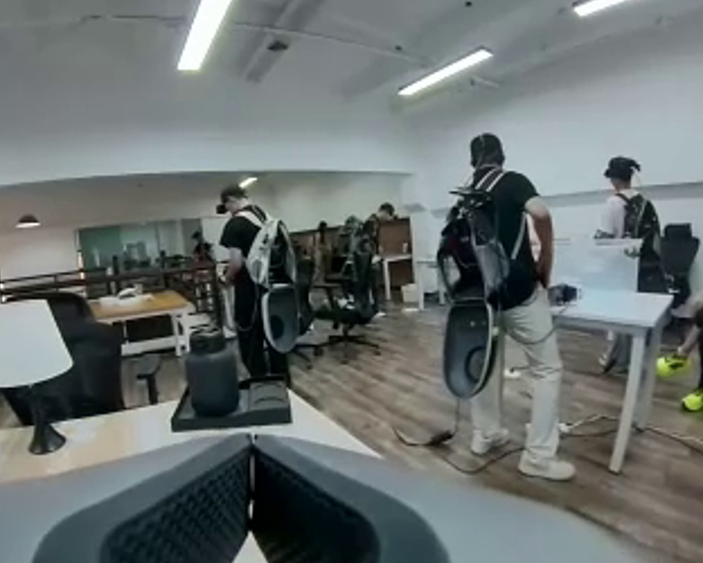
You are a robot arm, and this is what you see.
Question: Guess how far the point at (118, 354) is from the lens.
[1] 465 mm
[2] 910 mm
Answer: [2]

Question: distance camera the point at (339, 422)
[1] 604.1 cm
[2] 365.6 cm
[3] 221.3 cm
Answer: [3]

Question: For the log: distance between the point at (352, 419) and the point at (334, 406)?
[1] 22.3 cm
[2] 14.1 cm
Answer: [1]

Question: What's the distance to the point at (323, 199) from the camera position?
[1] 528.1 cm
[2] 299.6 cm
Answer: [1]

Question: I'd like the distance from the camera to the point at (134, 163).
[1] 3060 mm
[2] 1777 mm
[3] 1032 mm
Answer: [1]

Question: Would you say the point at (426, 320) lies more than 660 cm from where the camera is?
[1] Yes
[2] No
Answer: [2]

